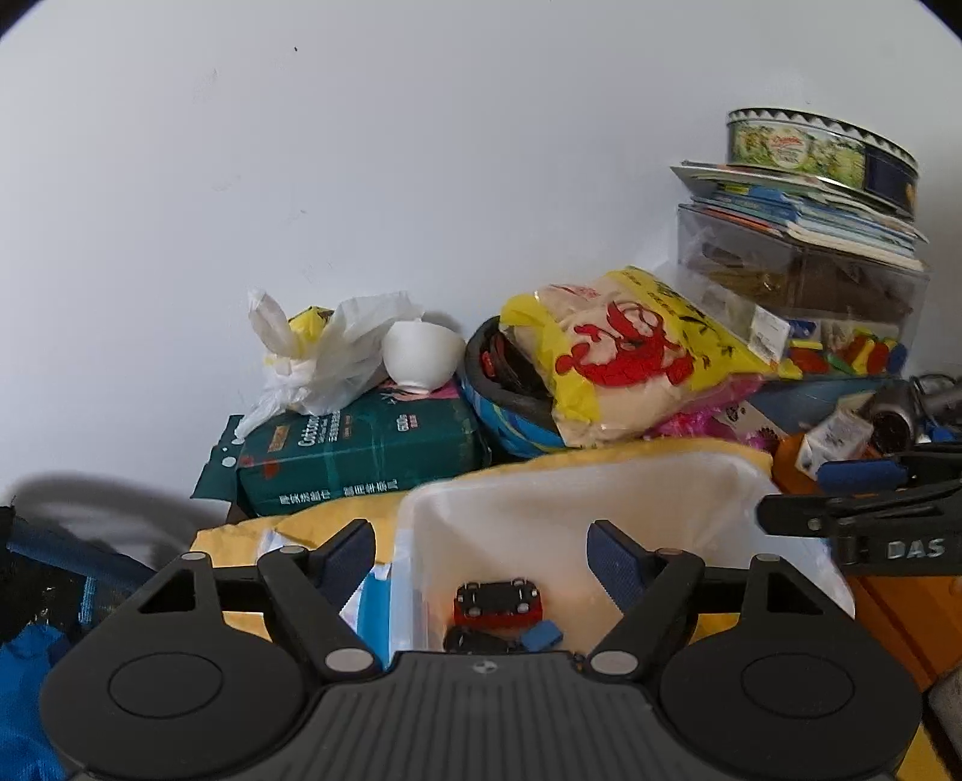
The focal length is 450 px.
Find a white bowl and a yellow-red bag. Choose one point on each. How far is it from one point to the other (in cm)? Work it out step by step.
White bowl: pixel (421, 358), depth ≈ 48.5 cm
Yellow-red bag: pixel (632, 355), depth ≈ 39.2 cm
Difference across the image ≈ 20.3 cm
Depth difference = 48.5 - 39.2 = 9.3 cm
Straight-line distance = √(difference across the image² + depth difference²) = √(20.3² + 9.3²) = 22.3 cm
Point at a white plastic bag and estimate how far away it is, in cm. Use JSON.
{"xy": [325, 361], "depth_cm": 43.3}
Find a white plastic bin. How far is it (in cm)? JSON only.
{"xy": [578, 487], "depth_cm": 31.4}
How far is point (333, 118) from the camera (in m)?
0.419
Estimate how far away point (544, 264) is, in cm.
57.1
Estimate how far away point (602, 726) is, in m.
0.046
